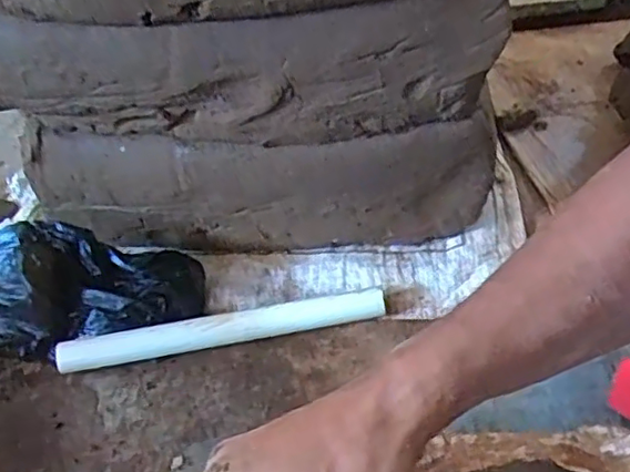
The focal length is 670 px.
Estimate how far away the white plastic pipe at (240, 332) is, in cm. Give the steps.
Edge pixels: (54, 360), (384, 301)
Real size ~ 27.9 cm
Size in pixels = sqrt((384 - 54)**2 + (360 - 301)**2) = 335 px
Depth = focal length * real size / size in pixels = 670 * 27.9 / 335 = 55.8 cm
